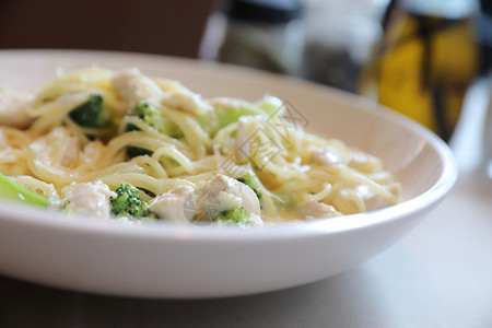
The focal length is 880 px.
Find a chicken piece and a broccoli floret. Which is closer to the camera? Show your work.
Chicken piece: pixel (226, 197), depth: about 39.0 cm
Broccoli floret: pixel (152, 123), depth: about 46.6 cm
Depths: 39.0 < 46.6
Closer to the camera: chicken piece
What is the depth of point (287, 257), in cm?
34.3
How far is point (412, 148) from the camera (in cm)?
52.4
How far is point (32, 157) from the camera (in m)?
0.451
